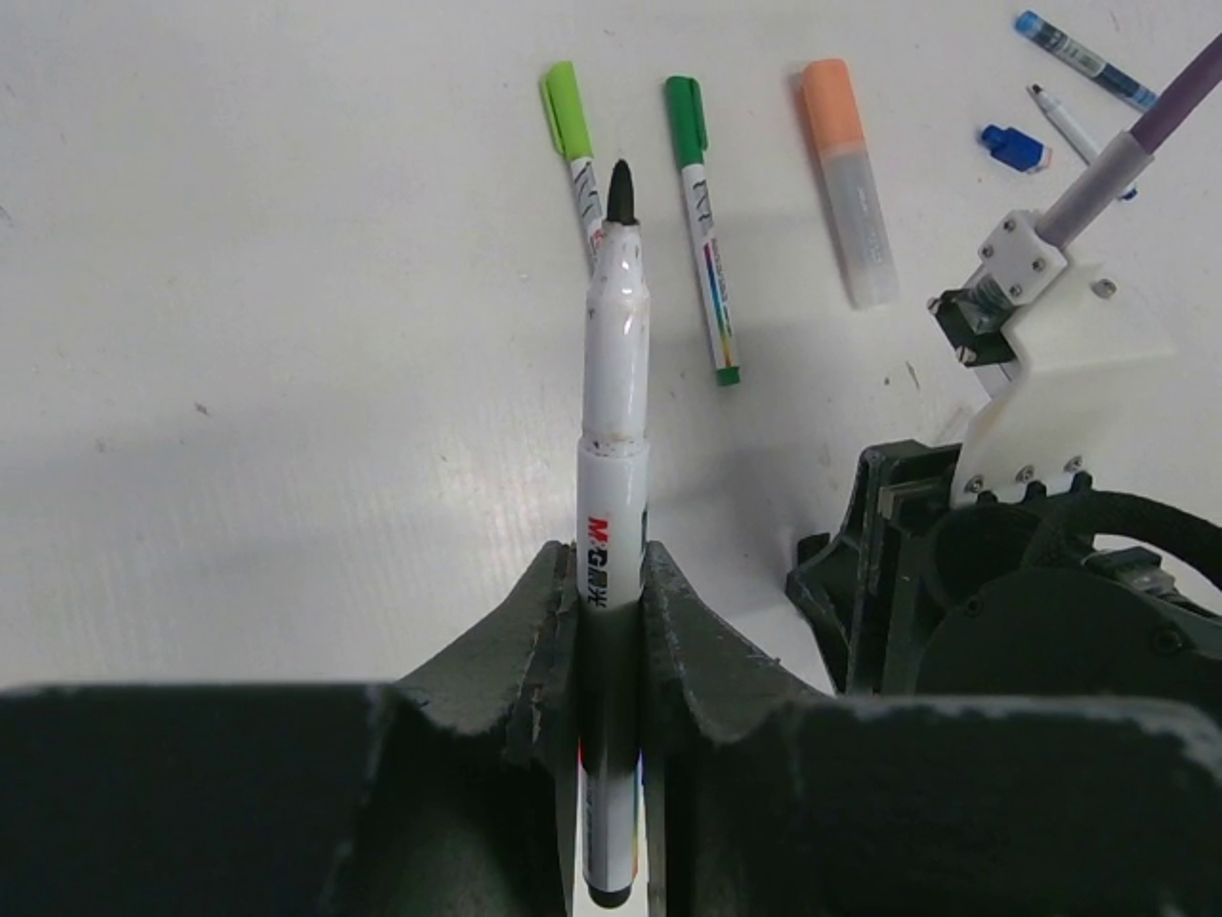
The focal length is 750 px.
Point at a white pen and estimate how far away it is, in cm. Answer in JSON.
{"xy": [613, 449], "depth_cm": 9.9}
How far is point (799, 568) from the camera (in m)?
0.332
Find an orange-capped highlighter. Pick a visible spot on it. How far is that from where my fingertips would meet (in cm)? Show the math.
Where the fingertips would meet: at (612, 557), depth ~ 14.9 cm
Orange-capped highlighter: at (837, 134), depth ~ 35.1 cm
Forward = object depth - fingertip depth = 35.1 - 14.9 = 20.2 cm
Right of the fingertips ~ 10.6 cm
Down from the fingertips ~ -17.4 cm
Total distance = sqrt(forward**2 + right**2 + down**2) = sqrt(20.2**2 + 10.6**2 + (-17.4)**2) = 28.7 cm
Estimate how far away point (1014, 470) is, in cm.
22.6
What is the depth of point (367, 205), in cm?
29.7
